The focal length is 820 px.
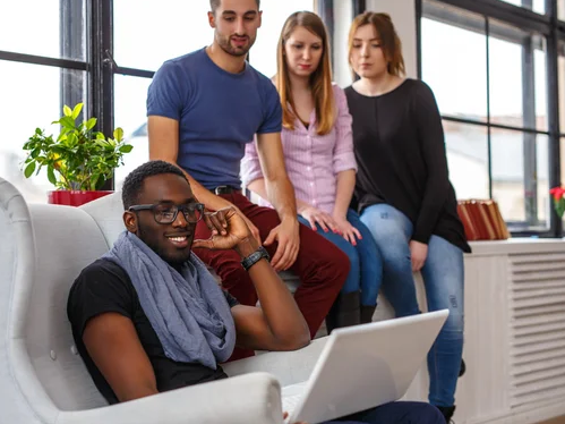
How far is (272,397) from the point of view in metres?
1.29

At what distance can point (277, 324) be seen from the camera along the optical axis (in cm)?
186

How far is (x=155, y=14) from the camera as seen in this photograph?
2.98 m

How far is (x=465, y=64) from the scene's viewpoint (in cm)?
433

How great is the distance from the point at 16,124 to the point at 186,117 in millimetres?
627

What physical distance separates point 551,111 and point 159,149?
3.35 meters

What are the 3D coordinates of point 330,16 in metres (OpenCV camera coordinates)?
(0.22, -0.90, 3.79)

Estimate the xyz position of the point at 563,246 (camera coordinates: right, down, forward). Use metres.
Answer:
(1.39, 0.17, 4.06)

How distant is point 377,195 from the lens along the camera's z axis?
10.2 ft

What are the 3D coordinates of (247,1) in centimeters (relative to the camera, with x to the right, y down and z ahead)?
(-10, -61, 240)

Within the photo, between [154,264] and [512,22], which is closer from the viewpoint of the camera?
[154,264]

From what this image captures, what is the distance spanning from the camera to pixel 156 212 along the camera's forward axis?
168 centimetres

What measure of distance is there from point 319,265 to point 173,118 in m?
0.60

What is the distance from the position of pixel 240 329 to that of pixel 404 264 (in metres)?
1.13

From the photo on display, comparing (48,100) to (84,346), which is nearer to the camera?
(84,346)

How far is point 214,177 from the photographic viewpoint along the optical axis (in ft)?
7.86

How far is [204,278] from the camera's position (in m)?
1.82

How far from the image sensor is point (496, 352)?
3.66 metres

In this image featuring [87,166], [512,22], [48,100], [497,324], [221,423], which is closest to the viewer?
[221,423]

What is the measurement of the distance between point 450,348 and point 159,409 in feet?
6.17

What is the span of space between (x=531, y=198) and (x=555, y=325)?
110cm

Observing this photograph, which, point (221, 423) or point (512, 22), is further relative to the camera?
point (512, 22)

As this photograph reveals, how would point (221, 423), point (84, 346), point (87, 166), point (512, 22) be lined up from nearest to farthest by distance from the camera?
point (221, 423)
point (84, 346)
point (87, 166)
point (512, 22)
